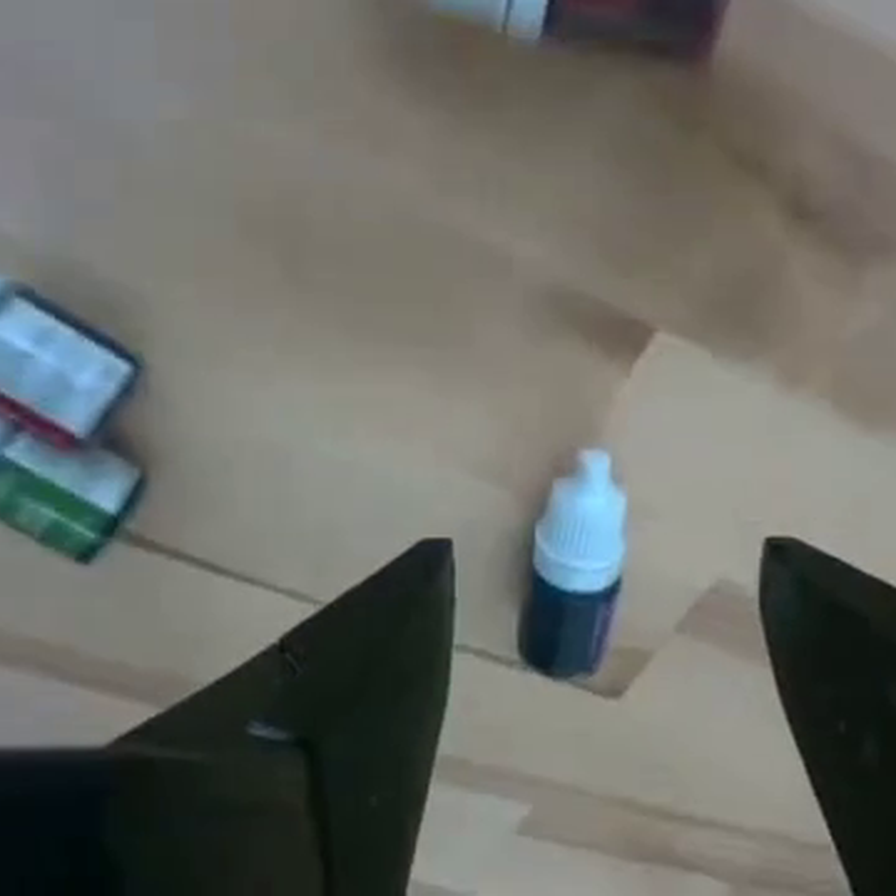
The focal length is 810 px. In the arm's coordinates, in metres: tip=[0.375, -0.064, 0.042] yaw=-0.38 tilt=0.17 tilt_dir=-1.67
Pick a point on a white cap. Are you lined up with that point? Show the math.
White cap: pixel (578, 558)
Spot straight below the gripper: (591, 406)
Error right in the image: about -0.003 m
Error up in the image: about -0.028 m
Image right, in the arm's axes = (cos(yaw), sin(yaw)) = (cos(-0.38), sin(-0.38)) = (0.929, -0.371)
Image up, in the arm's axes = (-sin(yaw), cos(yaw)) = (0.371, 0.929)
Move = error right * image right + error up * image up = -0.003 * (0.929, -0.371) + (-0.028) * (0.371, 0.929) = (-0.013, -0.025) m
New position = tip + move = (0.375, -0.064) + (-0.013, -0.025) = (0.362, -0.089) m
Length of the move = sqrt((-0.013)^2 + (-0.025)^2) = 0.028 m
Lined up (within 0.02 m)? 0.028 >= 0.02, so no
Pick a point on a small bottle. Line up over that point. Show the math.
Small bottle: pixel (58, 494)
Spot straight below the gripper: (591, 406)
Error right in the image: about -0.093 m
Error up in the image: about -0.005 m
Image right, in the arm's axes = (cos(yaw), sin(yaw)) = (cos(-0.38), sin(-0.38)) = (0.929, -0.371)
Image up, in the arm's axes = (-sin(yaw), cos(yaw)) = (0.371, 0.929)
Move = error right * image right + error up * image up = -0.093 * (0.929, -0.371) + (-0.005) * (0.371, 0.929) = (-0.088, 0.030) m
New position = tip + move = (0.375, -0.064) + (-0.088, 0.030) = (0.287, -0.034) m
Length of the move = sqrt((-0.088)^2 + 0.030^2) = 0.093 m
Lined up before the move (within 0.02 m)? 0.093 >= 0.02, so no
